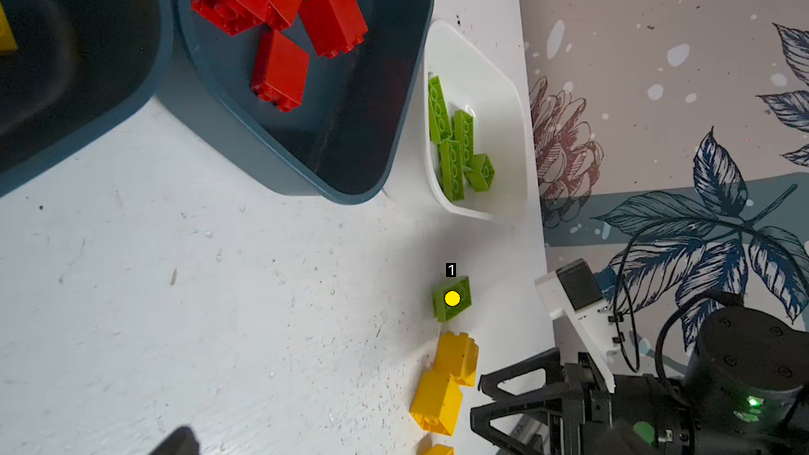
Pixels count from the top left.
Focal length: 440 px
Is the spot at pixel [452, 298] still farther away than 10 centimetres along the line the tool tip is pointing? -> yes
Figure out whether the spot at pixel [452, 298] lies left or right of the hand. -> right
